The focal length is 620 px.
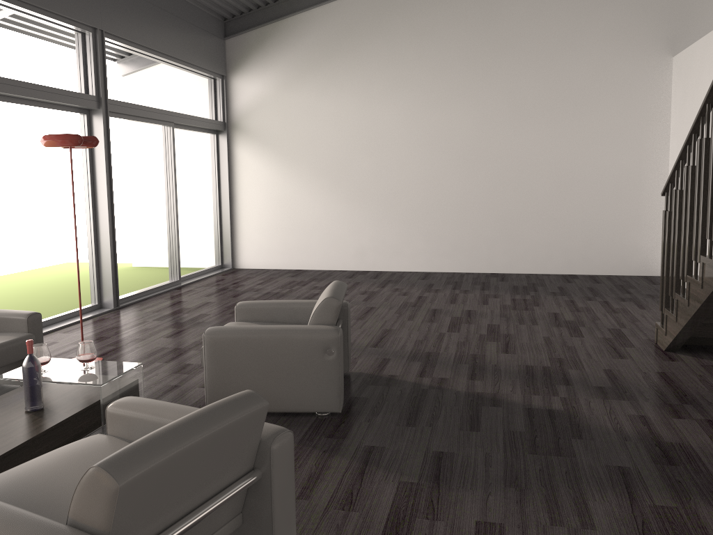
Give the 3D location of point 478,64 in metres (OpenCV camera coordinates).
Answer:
(1.77, -2.59, 8.93)

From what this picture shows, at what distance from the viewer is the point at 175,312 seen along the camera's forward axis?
266 inches

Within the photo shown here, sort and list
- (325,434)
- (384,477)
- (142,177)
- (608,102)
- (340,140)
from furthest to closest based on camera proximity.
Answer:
(142,177)
(340,140)
(608,102)
(325,434)
(384,477)

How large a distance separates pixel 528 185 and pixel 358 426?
6.23 metres

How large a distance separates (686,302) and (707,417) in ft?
3.36

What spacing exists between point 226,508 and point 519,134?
778 centimetres

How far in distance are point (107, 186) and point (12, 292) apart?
8.46 feet

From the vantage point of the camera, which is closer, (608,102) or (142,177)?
(608,102)

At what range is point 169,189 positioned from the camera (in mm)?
8412

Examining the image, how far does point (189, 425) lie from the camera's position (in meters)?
1.82

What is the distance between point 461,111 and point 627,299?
361 cm

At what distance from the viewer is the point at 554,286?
7986 millimetres

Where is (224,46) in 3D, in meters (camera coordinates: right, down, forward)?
(-2.07, -3.09, 9.68)

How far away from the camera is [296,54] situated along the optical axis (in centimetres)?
951

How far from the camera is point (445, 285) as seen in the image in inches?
321

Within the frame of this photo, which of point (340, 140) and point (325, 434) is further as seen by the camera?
point (340, 140)

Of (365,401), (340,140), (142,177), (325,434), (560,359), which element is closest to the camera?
(325,434)

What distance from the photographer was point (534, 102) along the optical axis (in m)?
8.82

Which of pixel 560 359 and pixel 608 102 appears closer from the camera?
pixel 560 359

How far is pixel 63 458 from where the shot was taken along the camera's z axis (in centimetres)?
227

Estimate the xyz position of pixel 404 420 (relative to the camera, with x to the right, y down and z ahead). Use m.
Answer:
(0.29, 1.04, 3.65)

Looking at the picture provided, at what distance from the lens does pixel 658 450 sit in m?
3.20

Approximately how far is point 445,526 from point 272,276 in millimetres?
6846
